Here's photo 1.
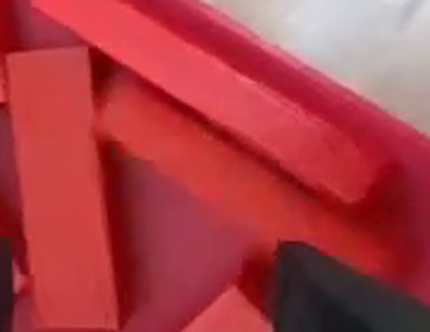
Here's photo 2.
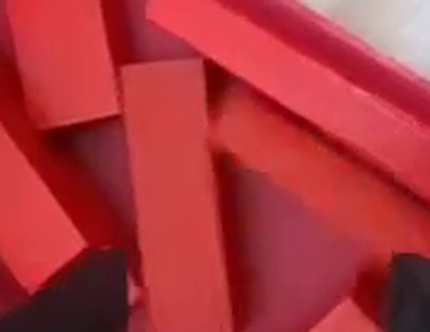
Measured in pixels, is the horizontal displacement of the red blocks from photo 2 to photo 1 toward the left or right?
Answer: left
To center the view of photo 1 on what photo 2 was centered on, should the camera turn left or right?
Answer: left
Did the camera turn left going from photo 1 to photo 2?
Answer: yes
